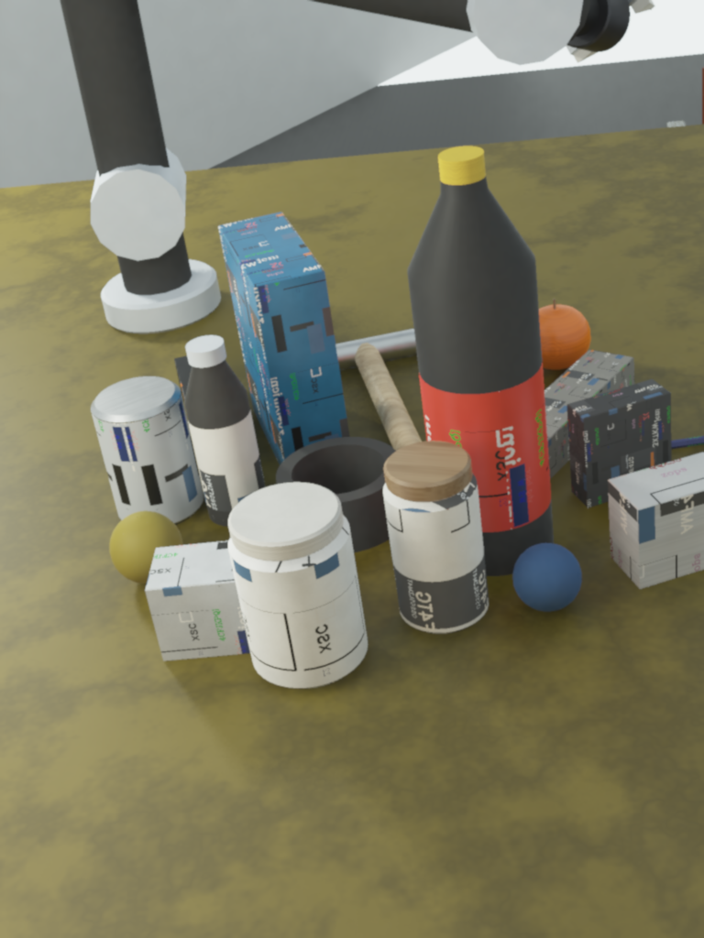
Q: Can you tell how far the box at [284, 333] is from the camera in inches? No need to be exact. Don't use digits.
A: Forty-three inches
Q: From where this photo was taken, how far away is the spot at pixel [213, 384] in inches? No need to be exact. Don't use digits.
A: Forty-one inches
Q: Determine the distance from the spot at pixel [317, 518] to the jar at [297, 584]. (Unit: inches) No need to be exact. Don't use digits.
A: Two inches
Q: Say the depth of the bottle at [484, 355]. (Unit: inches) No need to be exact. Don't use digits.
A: Thirty-six inches
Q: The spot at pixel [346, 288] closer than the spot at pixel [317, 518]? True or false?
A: False
